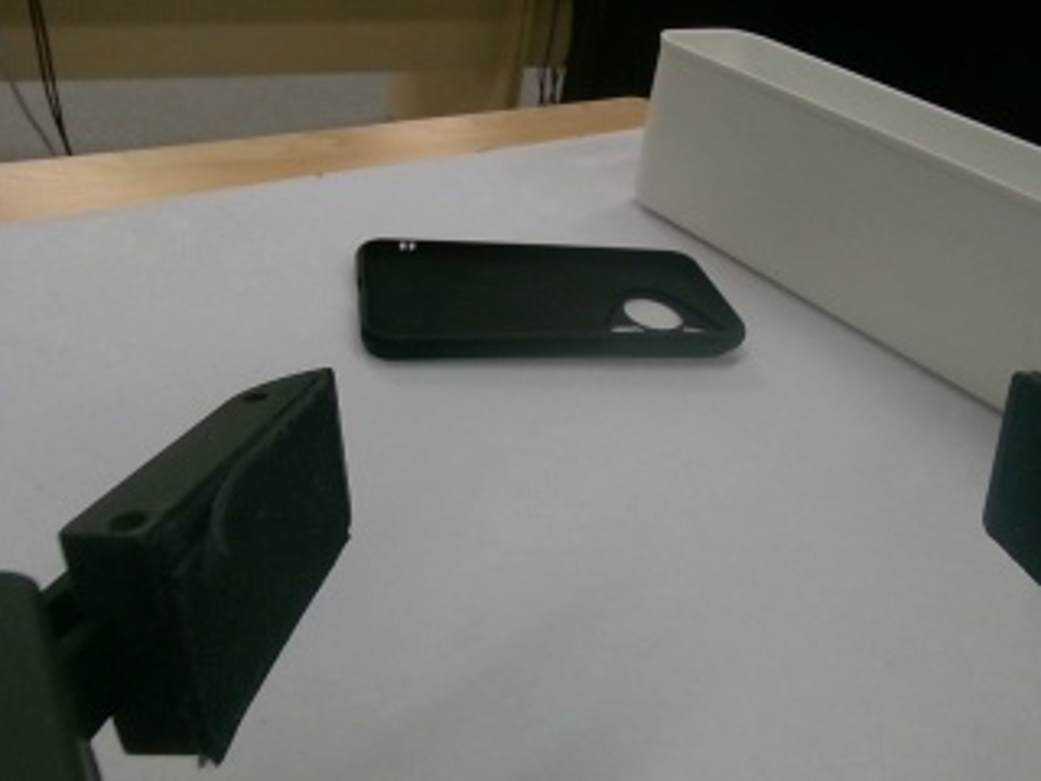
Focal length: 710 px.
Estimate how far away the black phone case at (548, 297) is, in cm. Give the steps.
Actual size ~ 16.6 cm
Endpoints: (359, 297), (720, 297)
Size in the image = 720 - 359 = 361 px
Distance from the camera = focal length * actual size / size in the image = 710 * 16.6 / 361 = 32.6 cm
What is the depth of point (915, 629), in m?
0.22
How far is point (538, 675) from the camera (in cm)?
18.5
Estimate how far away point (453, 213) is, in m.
0.37
